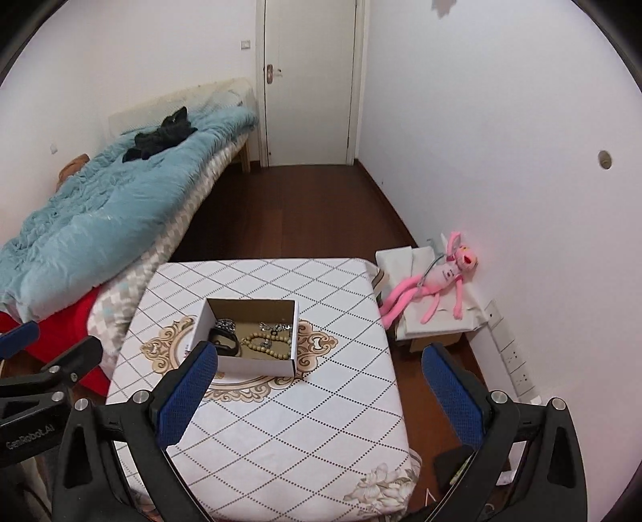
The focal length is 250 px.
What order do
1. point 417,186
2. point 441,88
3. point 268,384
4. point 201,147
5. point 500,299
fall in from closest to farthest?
point 268,384, point 500,299, point 441,88, point 201,147, point 417,186

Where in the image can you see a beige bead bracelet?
(265, 345)

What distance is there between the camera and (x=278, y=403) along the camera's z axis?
366 mm

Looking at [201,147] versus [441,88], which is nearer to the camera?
[441,88]

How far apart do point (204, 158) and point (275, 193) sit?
32.03 inches

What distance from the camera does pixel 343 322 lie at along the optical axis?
0.490 m

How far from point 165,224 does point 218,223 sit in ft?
2.733

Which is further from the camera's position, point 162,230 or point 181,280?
point 162,230

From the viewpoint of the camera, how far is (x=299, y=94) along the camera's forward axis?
5.824 feet

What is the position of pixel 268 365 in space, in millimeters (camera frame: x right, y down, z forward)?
(-80, 145, 367)

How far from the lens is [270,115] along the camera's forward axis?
6.194 feet

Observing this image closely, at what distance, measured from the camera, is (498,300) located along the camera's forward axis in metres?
0.667

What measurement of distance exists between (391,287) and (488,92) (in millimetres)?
819

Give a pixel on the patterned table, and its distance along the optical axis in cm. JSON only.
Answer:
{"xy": [289, 434], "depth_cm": 32.8}

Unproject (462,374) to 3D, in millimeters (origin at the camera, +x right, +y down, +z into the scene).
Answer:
(55, 39, 78)

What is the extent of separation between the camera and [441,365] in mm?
90

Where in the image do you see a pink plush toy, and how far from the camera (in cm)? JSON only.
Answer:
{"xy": [437, 277], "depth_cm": 84.7}

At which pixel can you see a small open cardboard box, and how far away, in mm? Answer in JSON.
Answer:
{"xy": [257, 363], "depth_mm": 363}

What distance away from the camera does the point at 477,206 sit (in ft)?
2.435

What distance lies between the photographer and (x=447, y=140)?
0.841 metres

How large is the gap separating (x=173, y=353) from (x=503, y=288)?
3.048ft

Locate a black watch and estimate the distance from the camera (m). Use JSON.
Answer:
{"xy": [225, 345], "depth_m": 0.401}
